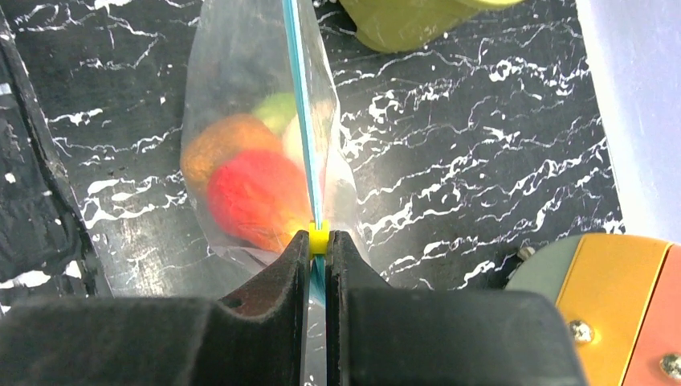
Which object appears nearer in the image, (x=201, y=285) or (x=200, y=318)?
(x=200, y=318)

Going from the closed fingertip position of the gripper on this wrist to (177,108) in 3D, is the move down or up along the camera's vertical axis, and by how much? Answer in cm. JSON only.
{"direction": "up", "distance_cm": 10.2}

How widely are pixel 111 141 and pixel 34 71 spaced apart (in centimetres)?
8.1

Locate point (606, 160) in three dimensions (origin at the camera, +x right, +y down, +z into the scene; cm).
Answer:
(42.2, -5.7, 54.6)

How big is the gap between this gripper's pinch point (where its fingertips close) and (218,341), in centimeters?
10.8

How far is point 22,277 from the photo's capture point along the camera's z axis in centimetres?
29.5

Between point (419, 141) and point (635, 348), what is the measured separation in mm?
287

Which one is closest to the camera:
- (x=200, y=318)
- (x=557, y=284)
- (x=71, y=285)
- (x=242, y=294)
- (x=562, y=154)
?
(x=200, y=318)

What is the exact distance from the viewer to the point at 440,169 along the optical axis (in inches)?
17.31

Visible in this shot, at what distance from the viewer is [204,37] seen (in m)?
0.33

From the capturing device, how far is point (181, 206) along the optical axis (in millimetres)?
338

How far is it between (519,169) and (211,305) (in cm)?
51.9

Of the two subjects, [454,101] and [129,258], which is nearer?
[129,258]

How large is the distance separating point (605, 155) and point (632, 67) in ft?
0.43

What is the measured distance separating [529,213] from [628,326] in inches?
7.95

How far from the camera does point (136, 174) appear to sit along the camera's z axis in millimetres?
325

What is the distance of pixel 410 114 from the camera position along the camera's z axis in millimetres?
425

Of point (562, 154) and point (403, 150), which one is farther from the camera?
point (562, 154)

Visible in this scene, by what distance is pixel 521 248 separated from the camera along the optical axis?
1.587 ft

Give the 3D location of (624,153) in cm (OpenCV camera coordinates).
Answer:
(45.1, -6.9, 54.7)

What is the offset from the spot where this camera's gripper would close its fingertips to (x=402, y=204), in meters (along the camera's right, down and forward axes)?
(0.083, -0.007, 0.272)

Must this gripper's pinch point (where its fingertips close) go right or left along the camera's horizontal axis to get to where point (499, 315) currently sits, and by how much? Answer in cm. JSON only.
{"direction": "right", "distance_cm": 2.3}

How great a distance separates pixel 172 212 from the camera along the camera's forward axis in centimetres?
33.5

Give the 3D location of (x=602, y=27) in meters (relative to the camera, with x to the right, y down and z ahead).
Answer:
(0.398, -0.256, 0.524)

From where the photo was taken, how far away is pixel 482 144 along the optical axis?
1.517ft

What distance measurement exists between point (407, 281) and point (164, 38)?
37.0cm

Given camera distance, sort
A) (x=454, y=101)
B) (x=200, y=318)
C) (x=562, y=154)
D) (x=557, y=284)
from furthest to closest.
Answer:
(x=562, y=154) > (x=454, y=101) > (x=557, y=284) > (x=200, y=318)
